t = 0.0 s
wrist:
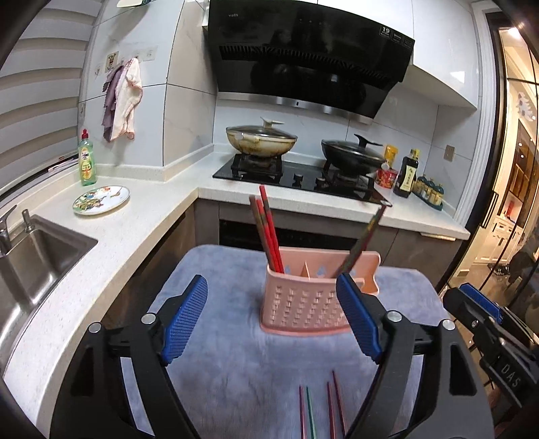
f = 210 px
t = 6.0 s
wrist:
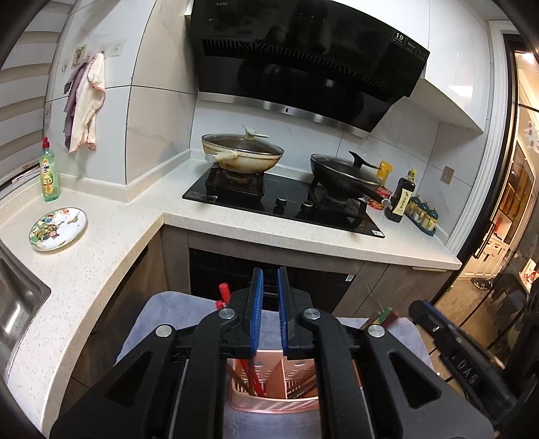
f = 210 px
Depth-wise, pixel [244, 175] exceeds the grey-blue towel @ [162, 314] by 459 millimetres.
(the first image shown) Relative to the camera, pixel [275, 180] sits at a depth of 818 millimetres.
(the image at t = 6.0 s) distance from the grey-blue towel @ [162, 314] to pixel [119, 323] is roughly 144 millimetres
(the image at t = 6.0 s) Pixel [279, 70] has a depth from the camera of 714 millimetres.
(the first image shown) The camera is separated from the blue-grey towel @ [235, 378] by 240 millimetres.
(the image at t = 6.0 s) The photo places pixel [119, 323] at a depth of 348 millimetres.
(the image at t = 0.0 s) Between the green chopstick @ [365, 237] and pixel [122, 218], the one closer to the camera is the green chopstick @ [365, 237].
